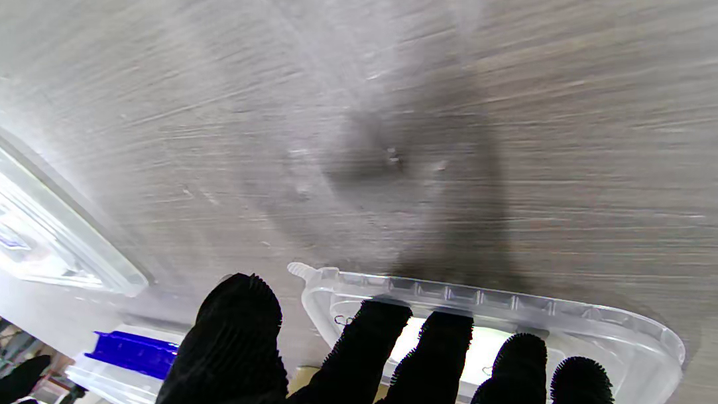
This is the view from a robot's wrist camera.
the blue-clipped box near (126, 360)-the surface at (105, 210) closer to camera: the surface at (105, 210)
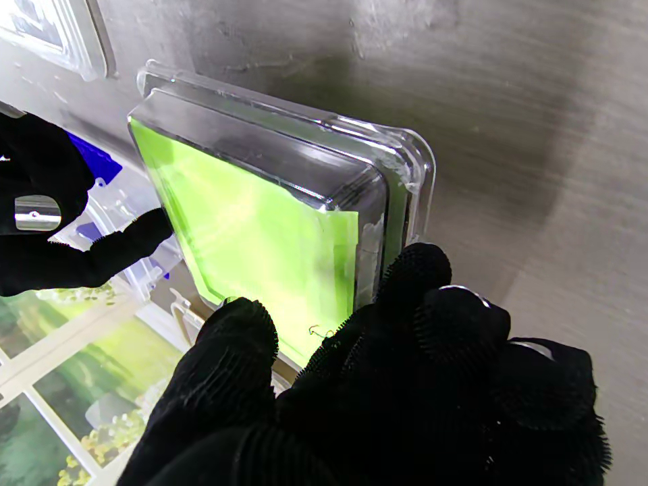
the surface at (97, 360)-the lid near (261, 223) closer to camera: the lid near (261, 223)
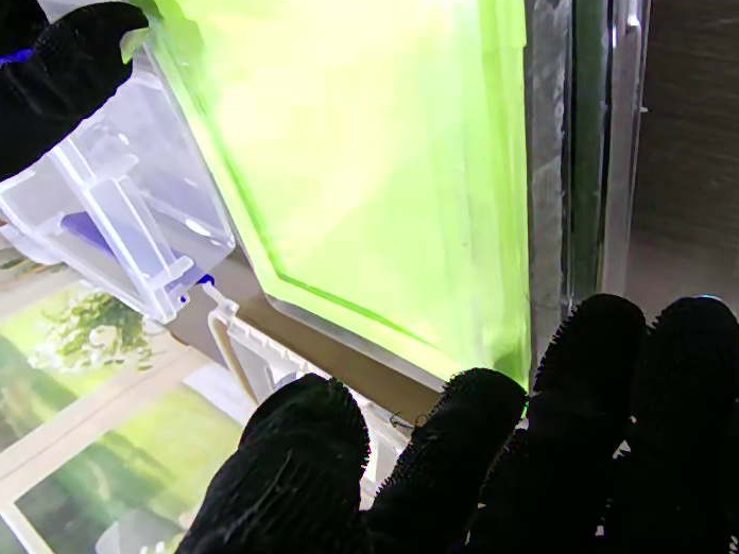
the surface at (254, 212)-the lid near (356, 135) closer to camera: the lid near (356, 135)
